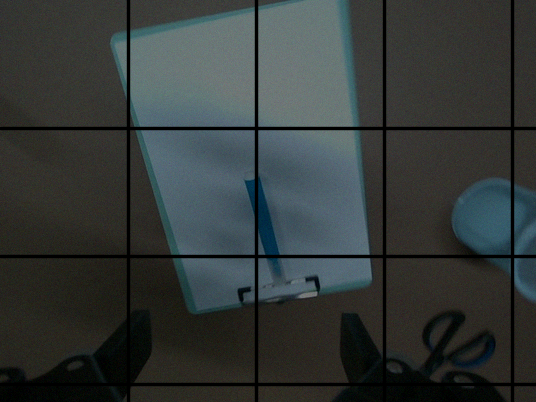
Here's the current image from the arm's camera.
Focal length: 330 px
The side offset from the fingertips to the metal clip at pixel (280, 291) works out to 2.5 cm to the right.
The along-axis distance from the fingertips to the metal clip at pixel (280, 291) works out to 20.7 cm.
